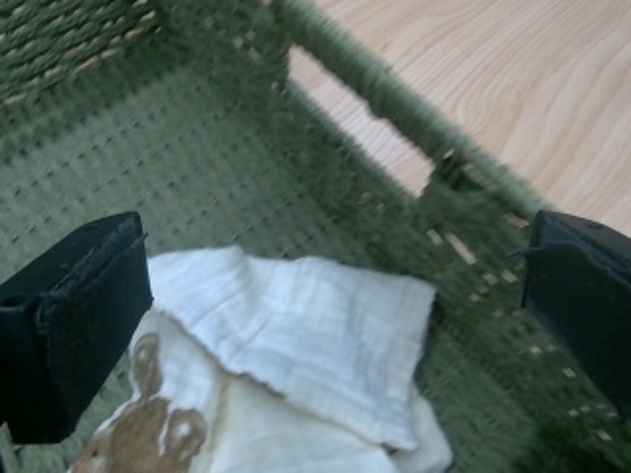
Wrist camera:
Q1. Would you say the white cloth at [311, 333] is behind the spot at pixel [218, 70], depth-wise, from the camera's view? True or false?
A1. False

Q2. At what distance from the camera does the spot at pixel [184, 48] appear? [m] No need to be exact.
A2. 0.28m

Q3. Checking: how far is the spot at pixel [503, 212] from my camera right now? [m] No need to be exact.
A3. 0.13m

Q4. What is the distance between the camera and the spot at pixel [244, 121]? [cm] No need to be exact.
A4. 26cm

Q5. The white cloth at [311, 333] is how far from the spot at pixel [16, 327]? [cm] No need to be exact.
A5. 14cm

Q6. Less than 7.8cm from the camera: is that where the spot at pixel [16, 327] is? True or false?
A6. True

